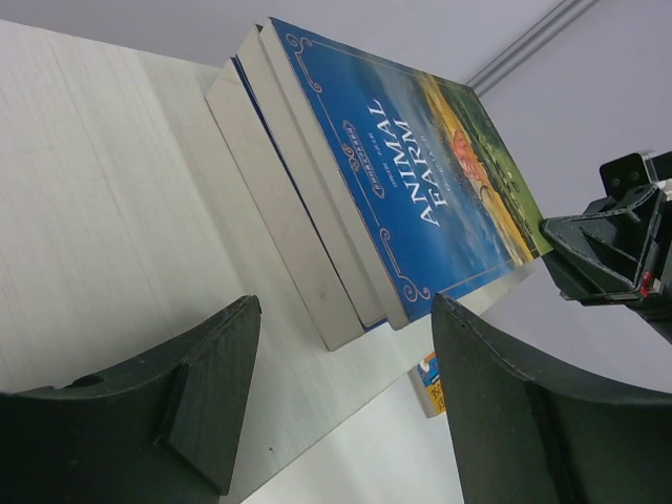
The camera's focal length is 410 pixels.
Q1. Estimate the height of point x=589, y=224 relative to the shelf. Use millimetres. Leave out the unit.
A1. 82

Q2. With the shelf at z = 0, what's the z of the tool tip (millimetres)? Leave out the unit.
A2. 41

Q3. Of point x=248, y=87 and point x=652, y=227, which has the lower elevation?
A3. point x=248, y=87

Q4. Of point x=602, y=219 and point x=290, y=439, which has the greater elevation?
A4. point x=602, y=219

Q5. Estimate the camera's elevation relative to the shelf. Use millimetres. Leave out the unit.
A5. 139

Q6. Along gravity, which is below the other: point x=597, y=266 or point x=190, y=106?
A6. point x=190, y=106

